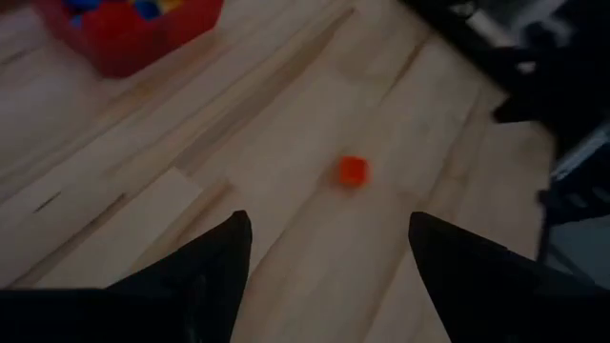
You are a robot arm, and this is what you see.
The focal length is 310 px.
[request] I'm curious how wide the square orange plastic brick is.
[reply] 0.037m.
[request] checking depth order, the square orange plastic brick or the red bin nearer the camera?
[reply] The red bin.
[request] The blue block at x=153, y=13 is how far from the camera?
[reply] 0.329m.
